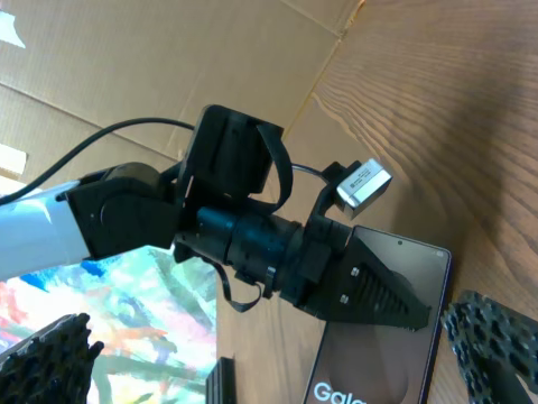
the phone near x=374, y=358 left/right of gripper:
right
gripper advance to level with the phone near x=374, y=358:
12.5 centimetres
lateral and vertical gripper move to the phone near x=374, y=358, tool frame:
right: 8.8 centimetres, then down: 14.8 centimetres
